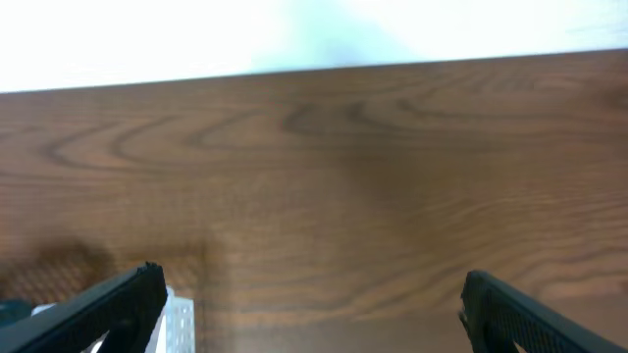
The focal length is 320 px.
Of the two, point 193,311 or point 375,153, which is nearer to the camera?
point 193,311

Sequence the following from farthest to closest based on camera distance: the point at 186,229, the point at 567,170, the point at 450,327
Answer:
the point at 567,170
the point at 186,229
the point at 450,327

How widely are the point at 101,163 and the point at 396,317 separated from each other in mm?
428

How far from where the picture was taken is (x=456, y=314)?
1.194ft

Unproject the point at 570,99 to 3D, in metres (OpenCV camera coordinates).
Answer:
(0.388, -0.113, 0.471)

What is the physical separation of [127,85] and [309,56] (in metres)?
0.28

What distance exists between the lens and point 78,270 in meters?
0.38

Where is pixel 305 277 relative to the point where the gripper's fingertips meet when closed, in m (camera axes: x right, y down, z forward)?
(-0.006, 0.086, 0.284)

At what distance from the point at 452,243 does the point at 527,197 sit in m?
0.12

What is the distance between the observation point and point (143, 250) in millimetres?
388

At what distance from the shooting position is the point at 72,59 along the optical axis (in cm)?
41.1

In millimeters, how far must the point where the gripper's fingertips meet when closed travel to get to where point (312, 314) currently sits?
297

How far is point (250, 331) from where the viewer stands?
0.36 m

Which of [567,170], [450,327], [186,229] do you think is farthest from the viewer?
[567,170]

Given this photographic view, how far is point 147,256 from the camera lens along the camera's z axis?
0.39 m

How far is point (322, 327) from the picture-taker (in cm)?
35.9

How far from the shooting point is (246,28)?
0.39 meters

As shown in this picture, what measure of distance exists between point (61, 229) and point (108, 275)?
0.09 m

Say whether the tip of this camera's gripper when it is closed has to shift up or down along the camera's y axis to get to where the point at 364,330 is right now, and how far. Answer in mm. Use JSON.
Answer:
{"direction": "down", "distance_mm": 141}

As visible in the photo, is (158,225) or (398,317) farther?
(158,225)

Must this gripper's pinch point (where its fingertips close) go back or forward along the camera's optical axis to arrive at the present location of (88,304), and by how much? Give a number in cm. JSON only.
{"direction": "back", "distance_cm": 2.7}

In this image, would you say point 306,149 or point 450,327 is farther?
point 306,149

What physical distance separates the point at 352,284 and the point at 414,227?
0.347ft

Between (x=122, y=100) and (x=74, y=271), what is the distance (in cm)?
24.1

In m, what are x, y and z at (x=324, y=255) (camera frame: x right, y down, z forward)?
(0.016, 0.098, 0.388)

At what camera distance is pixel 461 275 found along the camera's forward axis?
38.0cm

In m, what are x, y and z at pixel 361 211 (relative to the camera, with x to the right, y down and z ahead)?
(0.065, 0.046, 0.408)
